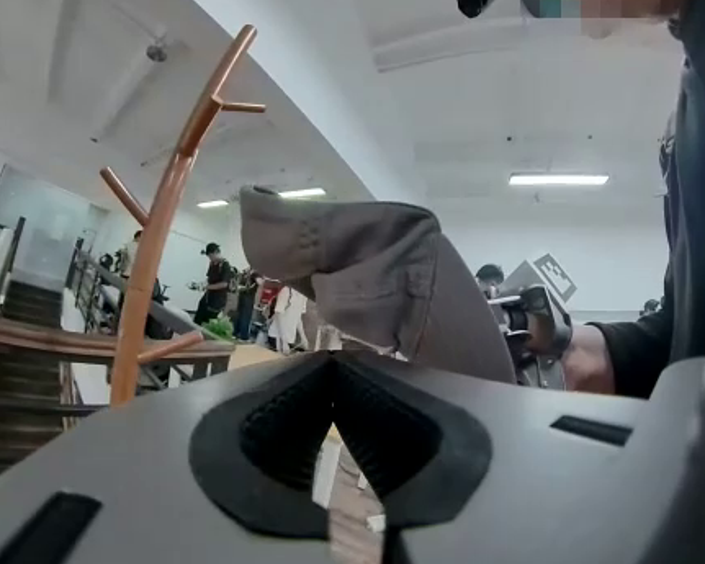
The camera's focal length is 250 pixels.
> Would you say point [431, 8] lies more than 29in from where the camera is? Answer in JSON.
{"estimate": true}
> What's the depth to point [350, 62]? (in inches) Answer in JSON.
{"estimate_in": 54.8}
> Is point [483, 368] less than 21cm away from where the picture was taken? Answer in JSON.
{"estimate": true}
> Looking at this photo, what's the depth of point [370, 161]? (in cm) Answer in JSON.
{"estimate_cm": 179.6}
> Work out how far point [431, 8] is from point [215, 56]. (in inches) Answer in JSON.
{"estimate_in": 68.2}
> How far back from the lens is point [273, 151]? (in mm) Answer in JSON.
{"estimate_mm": 3361}
